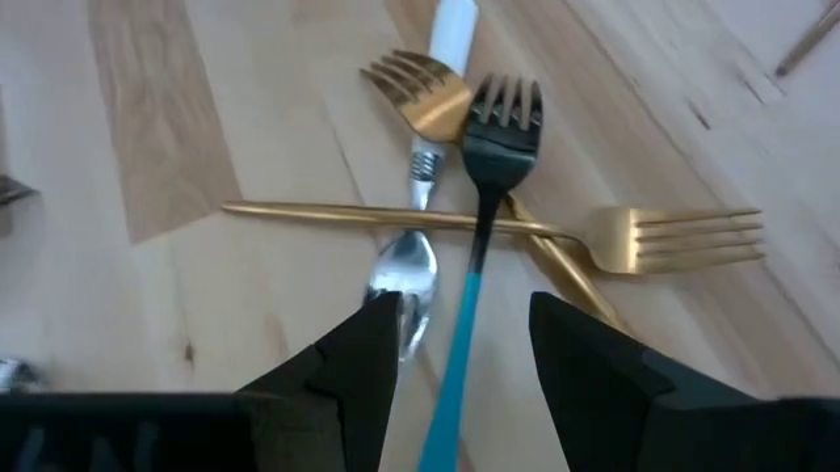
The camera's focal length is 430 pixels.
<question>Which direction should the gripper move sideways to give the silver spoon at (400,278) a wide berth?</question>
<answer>Right.</answer>
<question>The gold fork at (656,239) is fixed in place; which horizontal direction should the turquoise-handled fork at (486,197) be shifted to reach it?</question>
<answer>Right.</answer>
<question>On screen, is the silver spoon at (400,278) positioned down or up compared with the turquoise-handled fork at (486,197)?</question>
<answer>Down.</answer>
